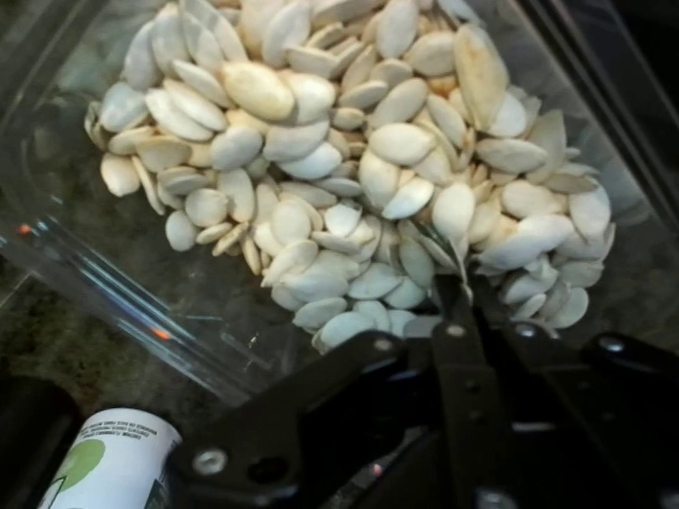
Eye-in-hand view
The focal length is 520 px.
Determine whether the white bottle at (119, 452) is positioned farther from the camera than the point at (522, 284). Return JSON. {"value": true}
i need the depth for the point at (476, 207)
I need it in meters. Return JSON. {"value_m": 0.159}
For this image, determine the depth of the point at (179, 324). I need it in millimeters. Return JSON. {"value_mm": 170}
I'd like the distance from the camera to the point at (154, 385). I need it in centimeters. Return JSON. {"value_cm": 25.6}
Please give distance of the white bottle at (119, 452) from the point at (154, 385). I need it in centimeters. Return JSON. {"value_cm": 3.3}
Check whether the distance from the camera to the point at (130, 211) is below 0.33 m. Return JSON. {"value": true}
